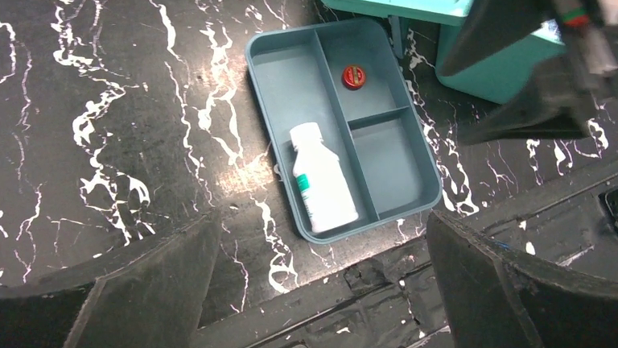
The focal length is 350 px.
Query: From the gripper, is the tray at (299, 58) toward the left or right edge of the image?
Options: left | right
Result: left
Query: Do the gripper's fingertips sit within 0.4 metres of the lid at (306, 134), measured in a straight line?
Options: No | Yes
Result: Yes
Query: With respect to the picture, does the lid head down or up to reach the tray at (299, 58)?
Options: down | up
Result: up
